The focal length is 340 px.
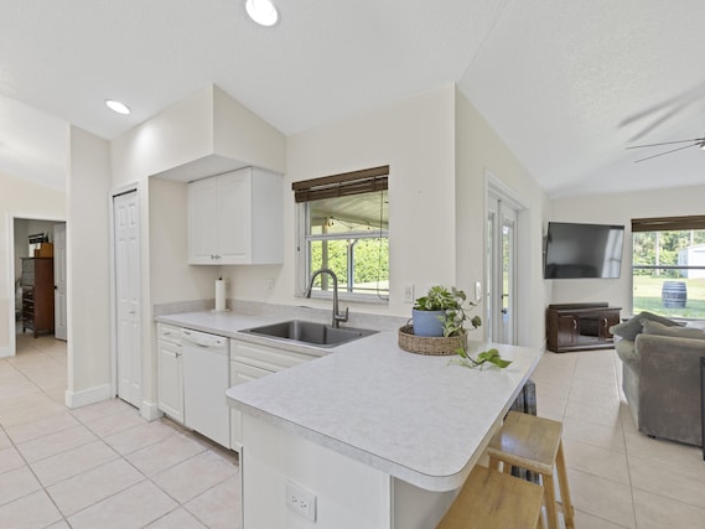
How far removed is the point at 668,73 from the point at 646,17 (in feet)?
2.68

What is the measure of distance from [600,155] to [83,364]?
5.83 metres

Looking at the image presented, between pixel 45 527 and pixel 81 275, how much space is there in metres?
2.11

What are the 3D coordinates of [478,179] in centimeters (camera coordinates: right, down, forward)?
(89, -60, 236)

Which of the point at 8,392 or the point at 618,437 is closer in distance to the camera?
the point at 618,437

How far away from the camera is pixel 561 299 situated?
5765 millimetres

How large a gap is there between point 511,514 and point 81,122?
4.07 meters

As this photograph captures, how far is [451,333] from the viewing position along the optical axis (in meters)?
1.62

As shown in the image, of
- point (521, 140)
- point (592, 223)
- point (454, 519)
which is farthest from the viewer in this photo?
point (592, 223)

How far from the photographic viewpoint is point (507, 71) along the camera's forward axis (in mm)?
1990

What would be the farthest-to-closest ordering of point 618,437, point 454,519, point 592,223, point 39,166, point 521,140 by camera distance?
point 592,223
point 39,166
point 521,140
point 618,437
point 454,519

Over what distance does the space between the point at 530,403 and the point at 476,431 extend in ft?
3.04

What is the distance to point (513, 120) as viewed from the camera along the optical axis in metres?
2.60

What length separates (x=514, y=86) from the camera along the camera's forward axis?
2141 millimetres

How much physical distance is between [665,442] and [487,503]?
96.5 inches

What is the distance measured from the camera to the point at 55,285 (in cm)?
603

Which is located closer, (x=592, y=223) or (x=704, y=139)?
(x=704, y=139)

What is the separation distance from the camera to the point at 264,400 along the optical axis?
1.09m

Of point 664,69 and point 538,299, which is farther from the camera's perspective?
point 538,299

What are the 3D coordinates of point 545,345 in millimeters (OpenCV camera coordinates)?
(2925, 1215, 5074)

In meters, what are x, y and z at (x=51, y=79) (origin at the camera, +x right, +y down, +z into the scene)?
(-2.15, -1.32, 2.51)

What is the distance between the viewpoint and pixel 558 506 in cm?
181

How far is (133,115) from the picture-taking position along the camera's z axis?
9.47 feet
